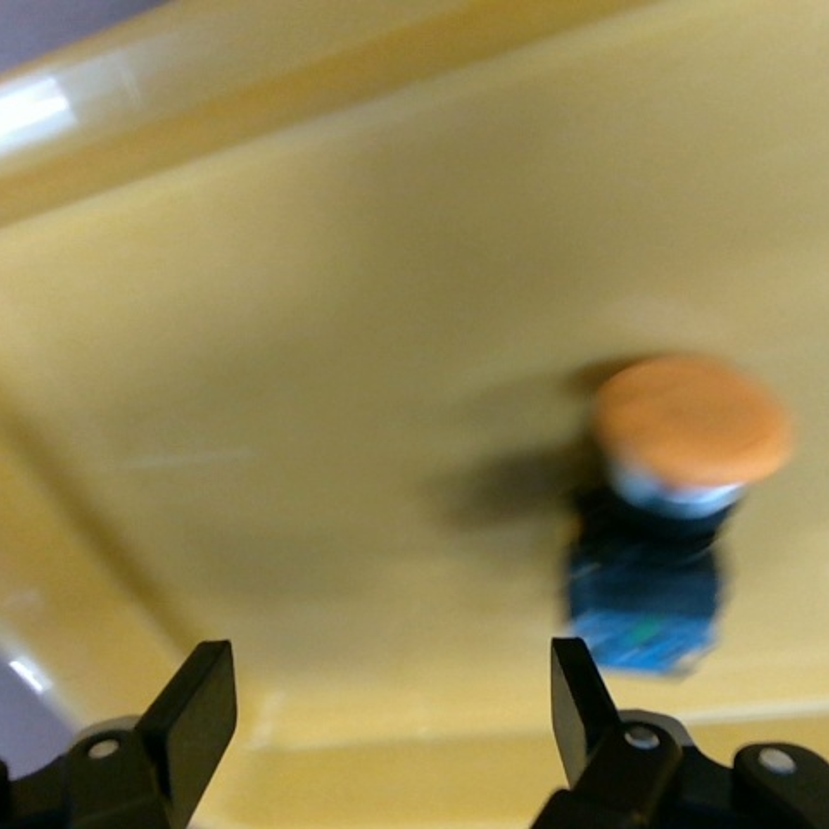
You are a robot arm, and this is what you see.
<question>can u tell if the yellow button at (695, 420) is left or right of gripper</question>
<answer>right</answer>
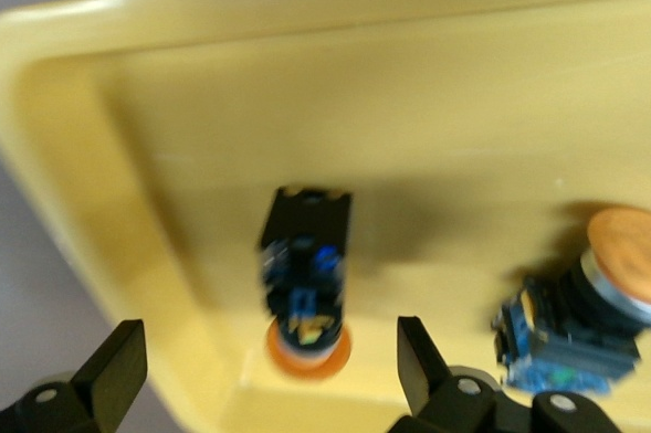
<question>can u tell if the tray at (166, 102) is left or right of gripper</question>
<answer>left</answer>
